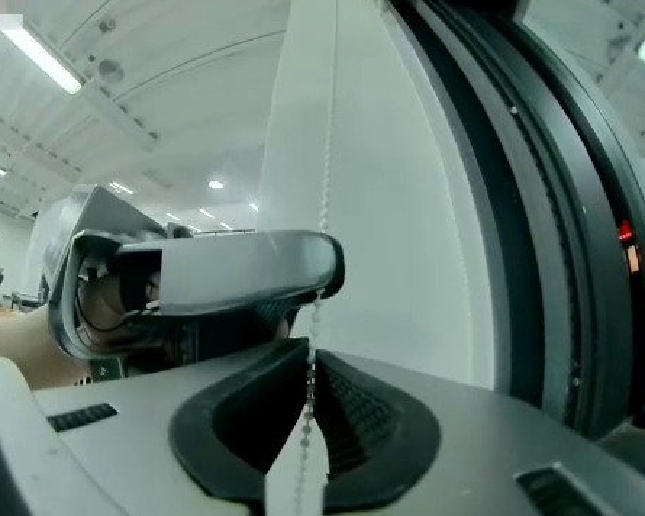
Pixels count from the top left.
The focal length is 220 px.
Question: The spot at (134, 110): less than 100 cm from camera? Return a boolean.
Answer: False

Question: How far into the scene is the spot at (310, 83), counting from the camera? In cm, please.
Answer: 28.1 cm.

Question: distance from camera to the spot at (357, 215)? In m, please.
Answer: 0.227 m.

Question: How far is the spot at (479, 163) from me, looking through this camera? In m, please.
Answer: 0.189 m.

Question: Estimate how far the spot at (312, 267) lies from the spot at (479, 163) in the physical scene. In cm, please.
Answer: 22.4 cm.

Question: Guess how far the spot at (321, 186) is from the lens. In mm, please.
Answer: 240 mm.

